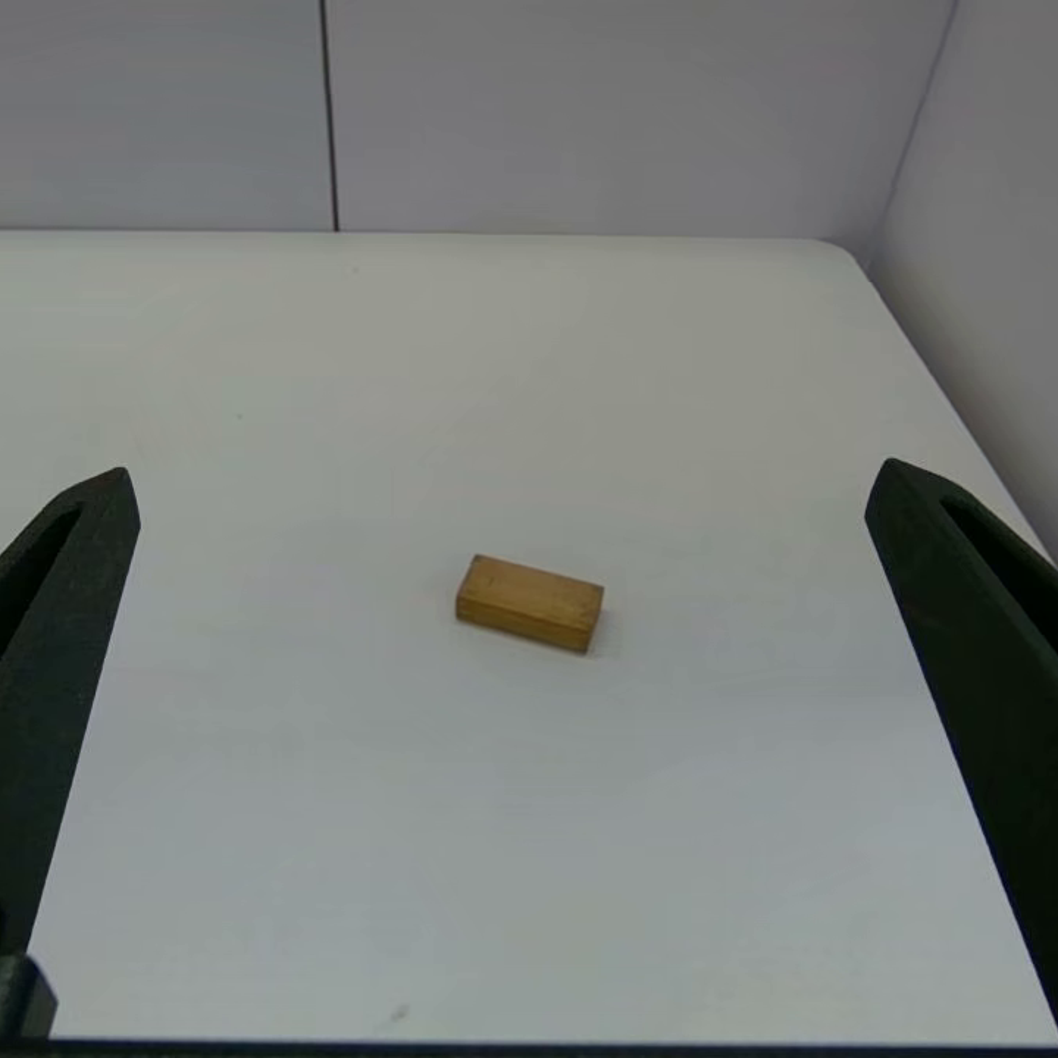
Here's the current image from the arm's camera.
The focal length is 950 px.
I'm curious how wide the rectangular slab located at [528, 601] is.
Just about 2.9 centimeters.
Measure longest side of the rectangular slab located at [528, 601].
Around 5.5 centimeters long.
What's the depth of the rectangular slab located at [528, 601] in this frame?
About 37.1 centimeters from the camera.
